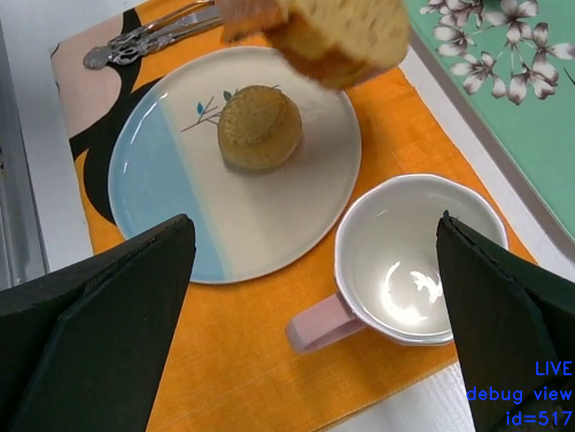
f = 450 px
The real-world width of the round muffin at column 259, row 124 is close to 6.4 cm.
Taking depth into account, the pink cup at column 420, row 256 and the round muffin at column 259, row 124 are 14.9 cm apart.
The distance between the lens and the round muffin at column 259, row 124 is 33.1 cm.
